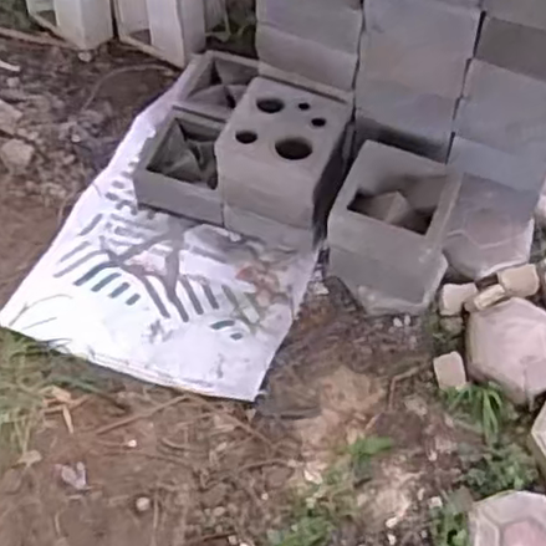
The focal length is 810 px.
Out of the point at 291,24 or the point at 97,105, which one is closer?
the point at 291,24

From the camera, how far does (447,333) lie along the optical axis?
62.35 inches

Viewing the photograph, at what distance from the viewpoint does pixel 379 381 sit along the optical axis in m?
1.559

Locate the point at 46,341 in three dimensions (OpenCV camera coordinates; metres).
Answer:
(-0.433, 0.131, 1.615)

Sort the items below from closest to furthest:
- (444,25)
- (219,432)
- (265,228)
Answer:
(444,25), (219,432), (265,228)

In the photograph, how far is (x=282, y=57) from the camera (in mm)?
1554

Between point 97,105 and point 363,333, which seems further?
point 97,105

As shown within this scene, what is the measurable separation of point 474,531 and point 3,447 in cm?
84.5

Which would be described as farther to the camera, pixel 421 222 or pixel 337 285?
pixel 337 285

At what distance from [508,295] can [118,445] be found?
81.4 cm

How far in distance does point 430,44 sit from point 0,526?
1134 millimetres

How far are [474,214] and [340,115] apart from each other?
35.6cm

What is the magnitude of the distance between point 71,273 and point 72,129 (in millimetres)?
398

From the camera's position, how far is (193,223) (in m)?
1.740

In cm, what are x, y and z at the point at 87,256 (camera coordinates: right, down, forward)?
(-38.0, -3.4, 172.1)

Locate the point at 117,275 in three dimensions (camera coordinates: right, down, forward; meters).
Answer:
(-0.314, 0.004, 1.690)

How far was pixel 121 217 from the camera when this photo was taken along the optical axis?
1777 millimetres

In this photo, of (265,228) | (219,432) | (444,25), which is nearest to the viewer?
(444,25)

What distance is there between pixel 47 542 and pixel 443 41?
1.110 m

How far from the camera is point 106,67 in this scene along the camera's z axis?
2.041 metres

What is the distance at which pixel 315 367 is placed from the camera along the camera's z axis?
159.0 cm

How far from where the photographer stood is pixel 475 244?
1.665 metres

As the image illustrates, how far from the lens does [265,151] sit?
1.531m
